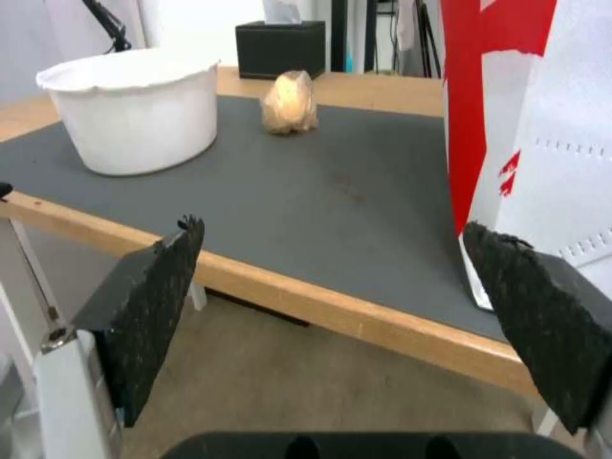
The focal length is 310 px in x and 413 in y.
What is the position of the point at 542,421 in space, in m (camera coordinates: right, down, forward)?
(0.711, 0.436, 0.922)

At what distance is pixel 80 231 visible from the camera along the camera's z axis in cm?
34.4

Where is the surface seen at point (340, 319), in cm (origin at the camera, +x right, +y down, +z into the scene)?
(2.9, 5.7, 25.8)

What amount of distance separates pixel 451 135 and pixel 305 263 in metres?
0.15

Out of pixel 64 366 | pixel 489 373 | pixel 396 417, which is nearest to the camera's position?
pixel 64 366

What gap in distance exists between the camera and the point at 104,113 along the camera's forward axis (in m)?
0.37

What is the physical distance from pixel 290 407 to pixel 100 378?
1.05m

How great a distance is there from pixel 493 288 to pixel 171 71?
1.851 feet

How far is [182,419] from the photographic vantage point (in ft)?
3.35

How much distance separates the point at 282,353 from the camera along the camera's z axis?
1173mm

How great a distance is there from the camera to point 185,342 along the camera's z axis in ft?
4.05

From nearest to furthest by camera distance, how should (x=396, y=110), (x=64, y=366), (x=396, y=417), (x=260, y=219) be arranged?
(x=64, y=366) < (x=260, y=219) < (x=396, y=110) < (x=396, y=417)

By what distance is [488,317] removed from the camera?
234 mm

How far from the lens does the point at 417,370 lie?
3.613ft

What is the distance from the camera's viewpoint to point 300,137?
49.5 centimetres

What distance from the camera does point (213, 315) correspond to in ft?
4.35

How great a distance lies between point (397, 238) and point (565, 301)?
0.730 ft

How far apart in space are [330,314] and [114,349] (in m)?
0.20

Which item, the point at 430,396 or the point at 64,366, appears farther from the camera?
the point at 430,396

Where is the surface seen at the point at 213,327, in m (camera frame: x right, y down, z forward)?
(-0.378, 0.307, 1.279)

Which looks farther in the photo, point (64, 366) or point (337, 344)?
point (337, 344)

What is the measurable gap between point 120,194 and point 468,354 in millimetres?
396

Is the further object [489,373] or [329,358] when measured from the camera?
[329,358]
